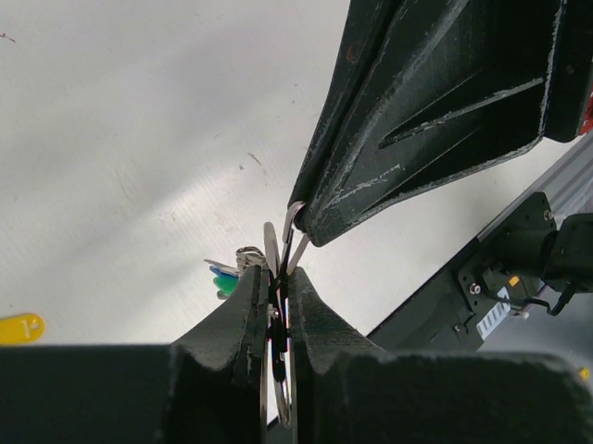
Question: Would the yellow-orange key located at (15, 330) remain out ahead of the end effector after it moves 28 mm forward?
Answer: yes

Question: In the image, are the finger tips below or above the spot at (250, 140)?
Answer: below

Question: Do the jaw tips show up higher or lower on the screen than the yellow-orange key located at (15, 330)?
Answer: higher

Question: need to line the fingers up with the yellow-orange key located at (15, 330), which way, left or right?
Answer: left

